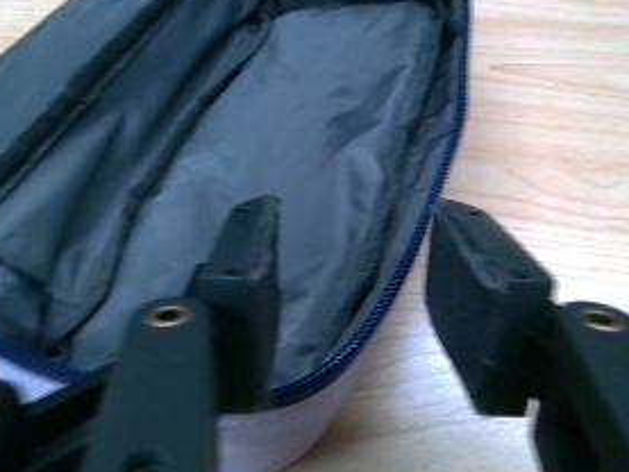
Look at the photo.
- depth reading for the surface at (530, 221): 0.177 meters.
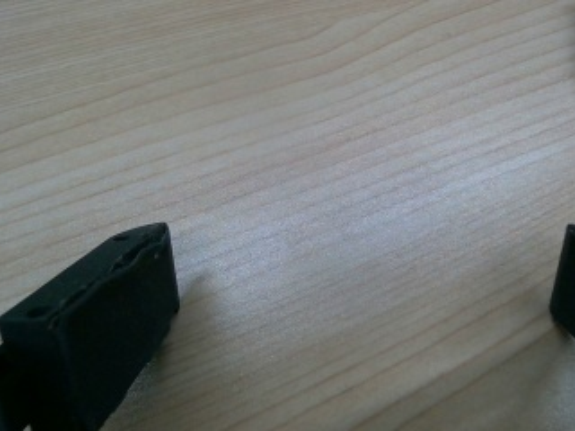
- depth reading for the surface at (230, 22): 0.147 meters.
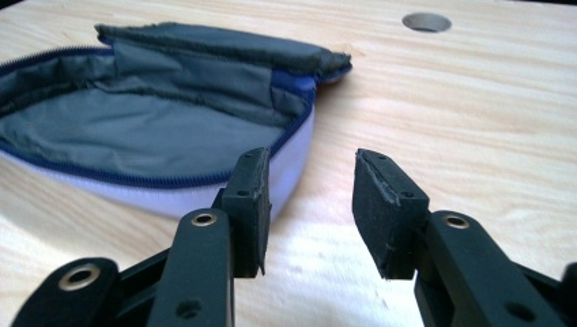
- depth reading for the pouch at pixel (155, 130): 0.213 meters.
